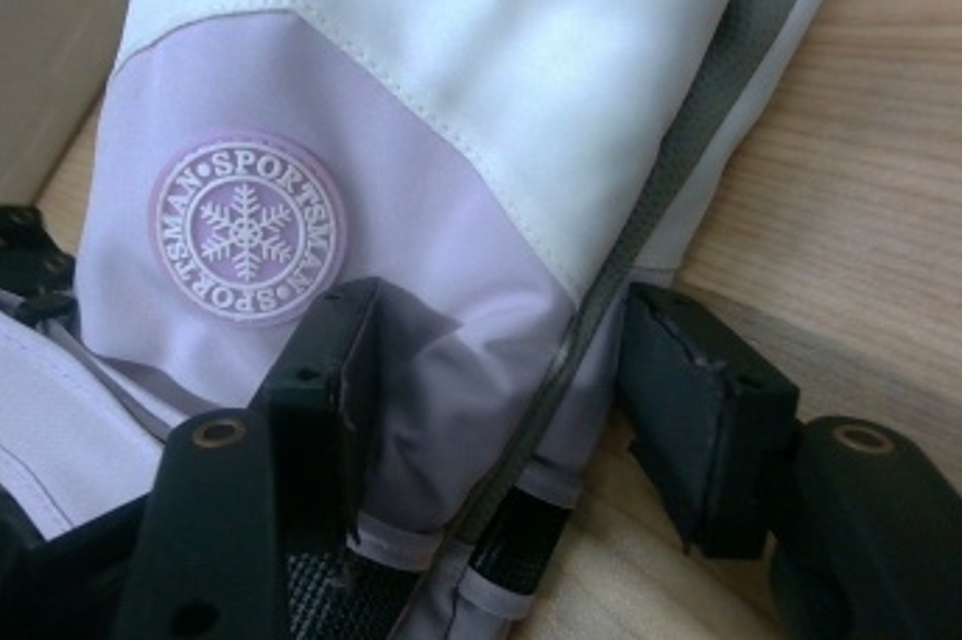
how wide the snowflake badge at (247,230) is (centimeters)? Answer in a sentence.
Edge to edge, the snowflake badge at (247,230) spans 3.1 centimeters.
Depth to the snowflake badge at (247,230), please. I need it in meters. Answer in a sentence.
The snowflake badge at (247,230) has a depth from the camera of 0.102 meters.
